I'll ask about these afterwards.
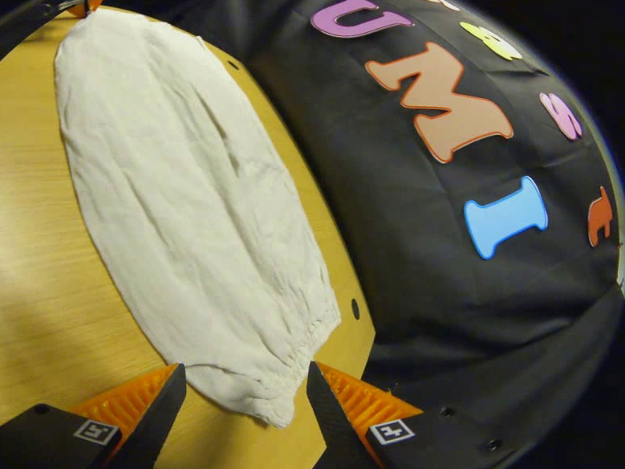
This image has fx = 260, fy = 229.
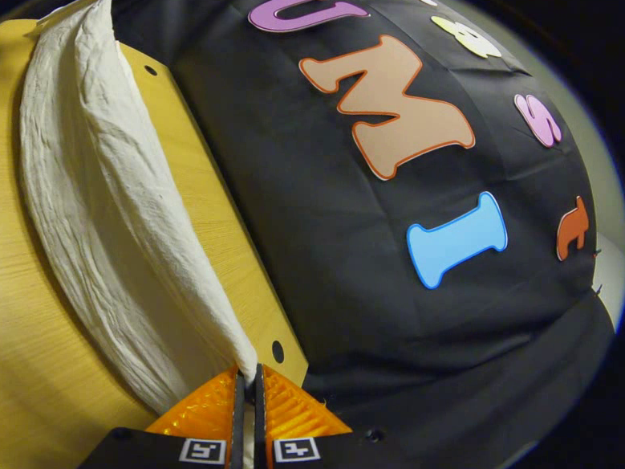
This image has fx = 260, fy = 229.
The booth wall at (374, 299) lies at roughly 56.8 centimetres from the camera.
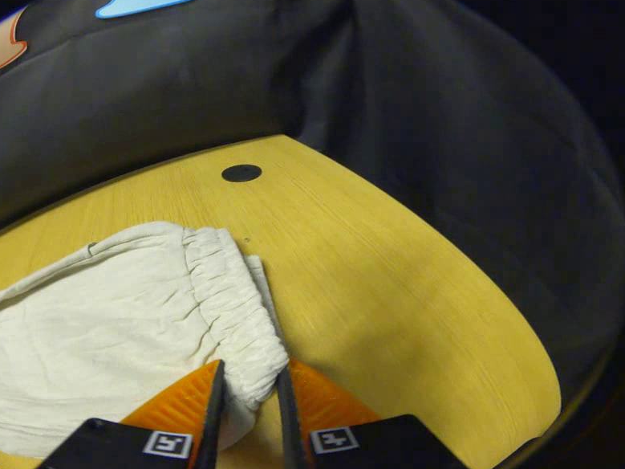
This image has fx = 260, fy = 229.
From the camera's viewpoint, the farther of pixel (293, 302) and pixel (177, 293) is pixel (293, 302).
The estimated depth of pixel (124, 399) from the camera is 8.6 centimetres.
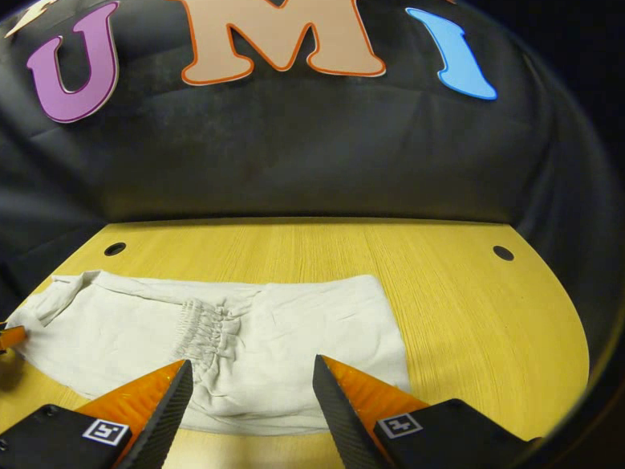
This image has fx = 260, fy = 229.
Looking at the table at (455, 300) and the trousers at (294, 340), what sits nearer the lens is the trousers.
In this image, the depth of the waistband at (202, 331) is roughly 22.7 centimetres.
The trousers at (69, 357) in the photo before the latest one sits 9.5 centimetres from the camera.
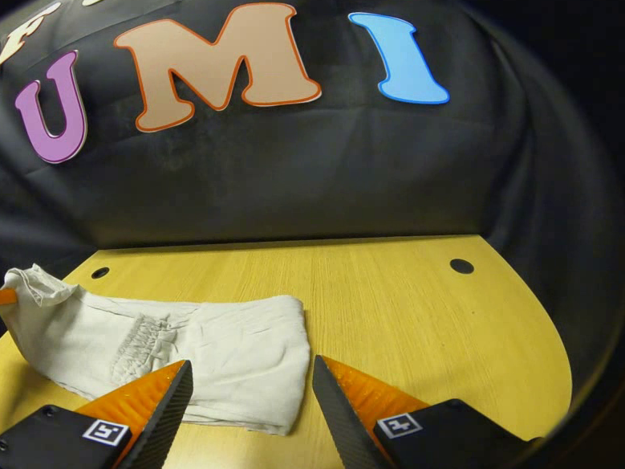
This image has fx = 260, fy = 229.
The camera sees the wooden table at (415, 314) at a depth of 36.2 centimetres.
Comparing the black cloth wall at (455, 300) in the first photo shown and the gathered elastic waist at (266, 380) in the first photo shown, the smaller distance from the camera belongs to the gathered elastic waist.
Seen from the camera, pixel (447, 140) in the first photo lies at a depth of 55.4 centimetres.
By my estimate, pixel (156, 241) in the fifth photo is 59.0 centimetres from the camera.
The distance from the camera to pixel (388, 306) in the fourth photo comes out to 29.9 centimetres.
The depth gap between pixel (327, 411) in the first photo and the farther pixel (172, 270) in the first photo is 6.6 centimetres.
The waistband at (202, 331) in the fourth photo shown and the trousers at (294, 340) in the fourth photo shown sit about 10.2 centimetres from each other.
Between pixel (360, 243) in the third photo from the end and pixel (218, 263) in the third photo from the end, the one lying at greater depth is pixel (360, 243) in the third photo from the end.
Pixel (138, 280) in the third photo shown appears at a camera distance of 15.4 centimetres.
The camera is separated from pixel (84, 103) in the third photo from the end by 19.8 centimetres.
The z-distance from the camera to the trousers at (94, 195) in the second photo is 10.9 centimetres.
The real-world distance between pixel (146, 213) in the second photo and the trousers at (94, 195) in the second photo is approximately 4.7 centimetres.
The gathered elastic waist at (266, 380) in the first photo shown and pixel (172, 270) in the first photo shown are 14.1 centimetres apart.
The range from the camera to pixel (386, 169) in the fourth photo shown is 49.1 centimetres.
